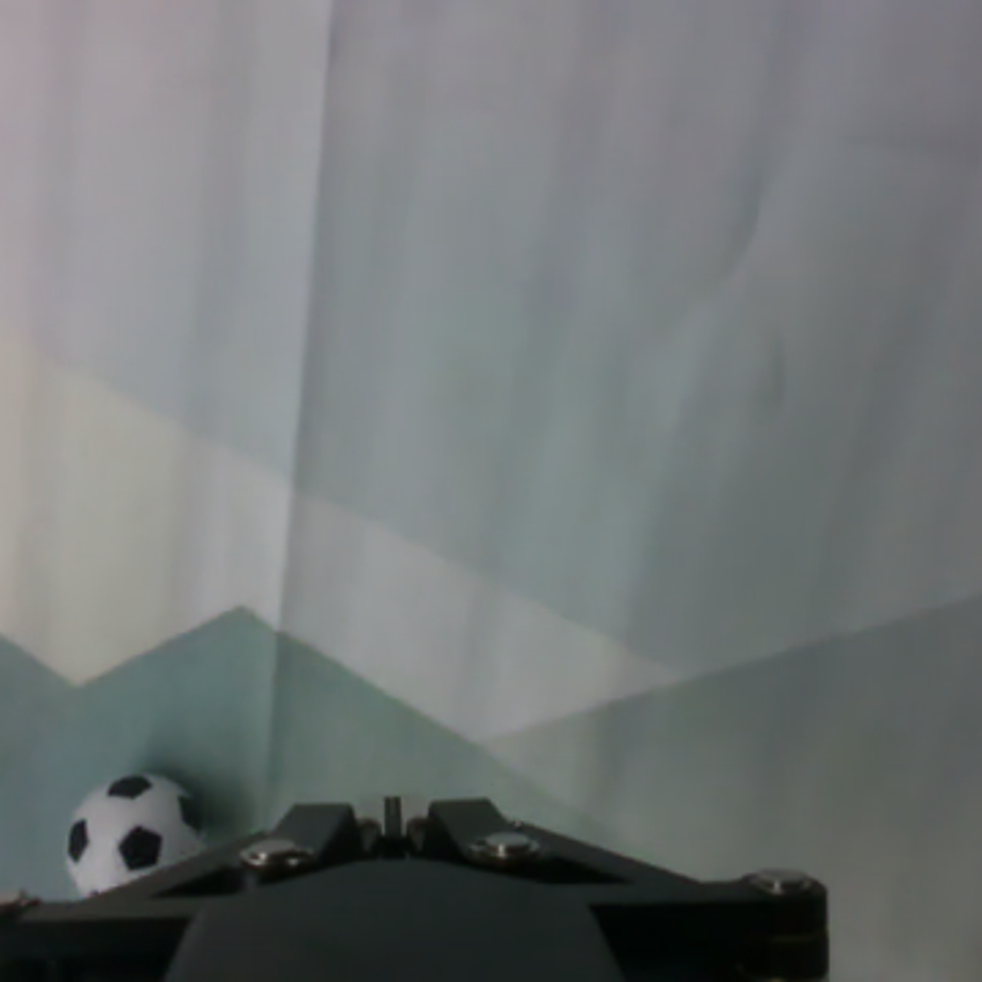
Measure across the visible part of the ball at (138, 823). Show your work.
Actual size ≈ 3.4 cm
Endpoints: (67, 854), (195, 800)
Apparent size = sqrt((195 - 67)^2 + (854 - 800)^2) = 139 px
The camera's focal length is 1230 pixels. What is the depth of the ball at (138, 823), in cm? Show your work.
Distance from the camera = focal length * actual size / apparent size = 1230 * 3.4 / 139 = 30.1 cm
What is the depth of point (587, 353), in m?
0.288
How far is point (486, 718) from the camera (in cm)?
32.0
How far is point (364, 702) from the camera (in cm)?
32.3
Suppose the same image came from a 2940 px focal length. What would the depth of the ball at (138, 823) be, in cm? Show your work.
Distance from the camera = focal length * actual size / apparent size = 2940 * 3.4 / 139 = 71.9 cm
